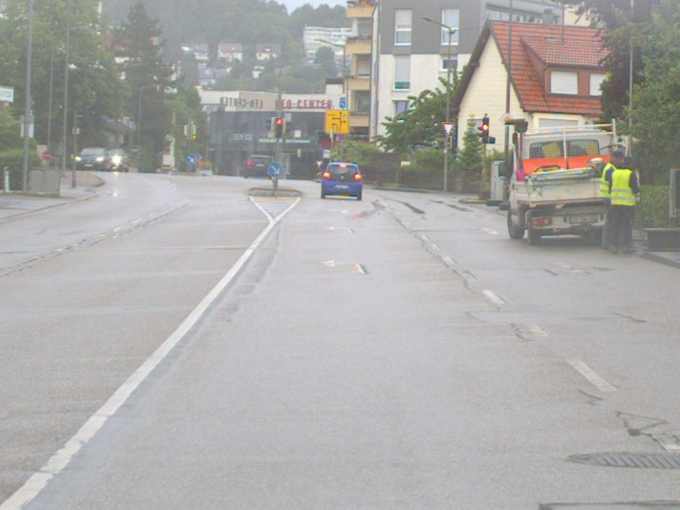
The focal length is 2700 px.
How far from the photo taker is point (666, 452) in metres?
15.0

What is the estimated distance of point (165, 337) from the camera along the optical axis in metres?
23.3

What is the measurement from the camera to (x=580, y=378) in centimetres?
1949

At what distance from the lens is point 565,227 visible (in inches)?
2004
